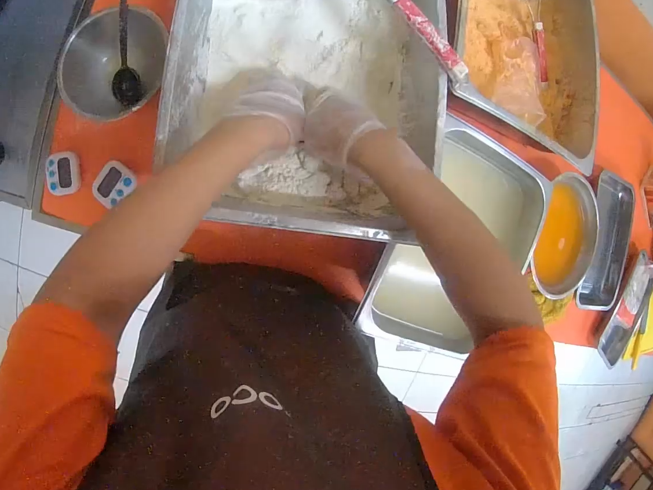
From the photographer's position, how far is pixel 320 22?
46.9cm

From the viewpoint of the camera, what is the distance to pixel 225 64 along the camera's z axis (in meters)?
0.451

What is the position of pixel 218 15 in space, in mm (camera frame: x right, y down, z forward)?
(-139, -333, 421)

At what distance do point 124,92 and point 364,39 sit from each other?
37.7cm

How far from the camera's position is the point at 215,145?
0.301 m

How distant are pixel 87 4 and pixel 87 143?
0.844 feet

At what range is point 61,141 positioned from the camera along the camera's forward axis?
0.426 metres

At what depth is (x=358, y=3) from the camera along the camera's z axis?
18.18 inches

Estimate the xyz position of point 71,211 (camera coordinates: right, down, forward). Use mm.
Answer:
(-385, -50, 440)

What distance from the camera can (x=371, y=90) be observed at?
1.692ft

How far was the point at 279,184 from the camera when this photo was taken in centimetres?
46.1

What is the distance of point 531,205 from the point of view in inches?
21.66

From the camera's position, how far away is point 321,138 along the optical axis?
1.299ft

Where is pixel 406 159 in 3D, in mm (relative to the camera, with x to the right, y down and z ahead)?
(85, -86, 358)
